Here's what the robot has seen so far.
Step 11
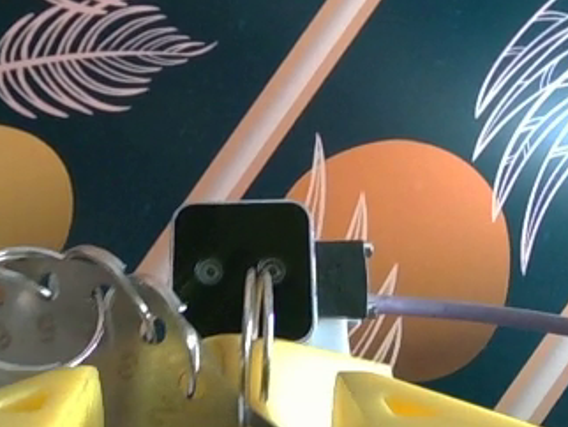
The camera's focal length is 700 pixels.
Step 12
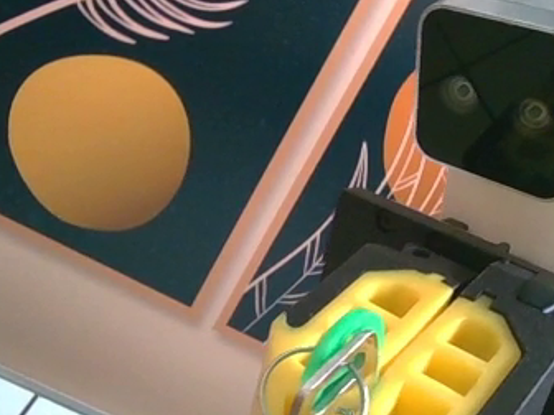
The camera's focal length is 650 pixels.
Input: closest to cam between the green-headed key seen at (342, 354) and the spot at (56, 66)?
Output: green-headed key seen at (342, 354)
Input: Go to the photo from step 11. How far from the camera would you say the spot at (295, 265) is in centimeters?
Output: 20.8
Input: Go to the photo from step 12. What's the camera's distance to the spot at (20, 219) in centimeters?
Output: 68.9
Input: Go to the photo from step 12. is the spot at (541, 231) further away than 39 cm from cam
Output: no
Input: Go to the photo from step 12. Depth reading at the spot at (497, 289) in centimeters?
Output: 14.6
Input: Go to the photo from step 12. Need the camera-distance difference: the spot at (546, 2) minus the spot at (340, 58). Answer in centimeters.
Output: -48.6
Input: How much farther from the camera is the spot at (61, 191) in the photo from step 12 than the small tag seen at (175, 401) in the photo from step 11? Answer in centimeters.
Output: 55.6
